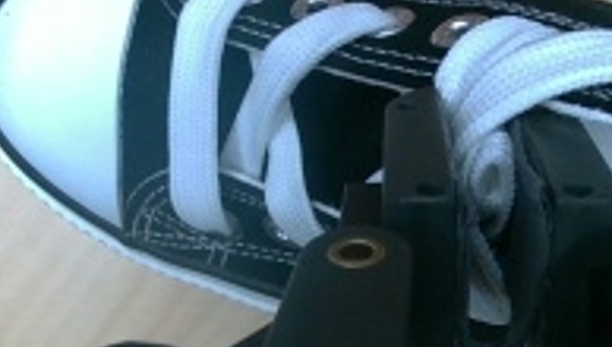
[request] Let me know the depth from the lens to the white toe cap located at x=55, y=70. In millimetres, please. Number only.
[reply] 175
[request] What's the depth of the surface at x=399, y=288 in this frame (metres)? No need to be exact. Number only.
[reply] 0.07
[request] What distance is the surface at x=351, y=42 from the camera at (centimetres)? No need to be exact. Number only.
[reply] 15
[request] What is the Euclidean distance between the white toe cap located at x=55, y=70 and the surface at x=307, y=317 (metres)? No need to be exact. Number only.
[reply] 0.13
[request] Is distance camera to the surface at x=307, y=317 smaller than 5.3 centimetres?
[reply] no
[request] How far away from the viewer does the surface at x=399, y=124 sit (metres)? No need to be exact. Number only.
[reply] 0.11
